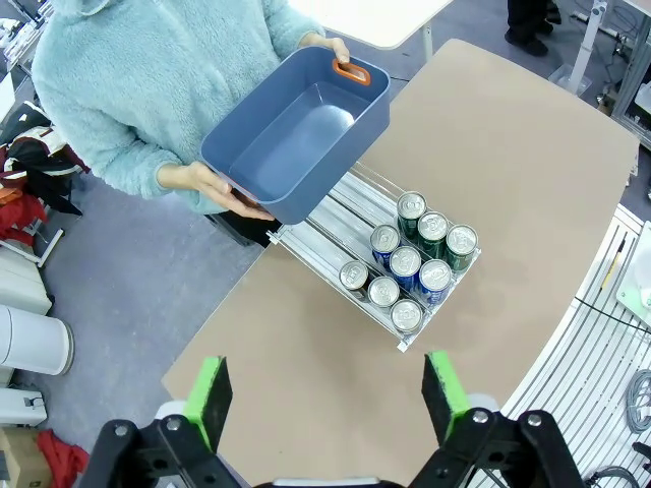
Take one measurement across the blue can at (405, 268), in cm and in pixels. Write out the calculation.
True size ≈ 4.7 cm
Edges: (390, 268), (419, 268)
Size in pixels = 419 - 390 = 29 px
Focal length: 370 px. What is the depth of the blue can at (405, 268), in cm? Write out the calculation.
Depth = focal length · true size / size in pixels = 370 · 4.7 / 29 = 60.0 cm
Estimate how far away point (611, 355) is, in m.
0.648
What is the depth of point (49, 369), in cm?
175.5
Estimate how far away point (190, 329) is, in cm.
178.2
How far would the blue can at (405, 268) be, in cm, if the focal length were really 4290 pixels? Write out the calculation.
Depth = focal length · true size / size in pixels = 4290 · 4.7 / 29 = 695.3 cm
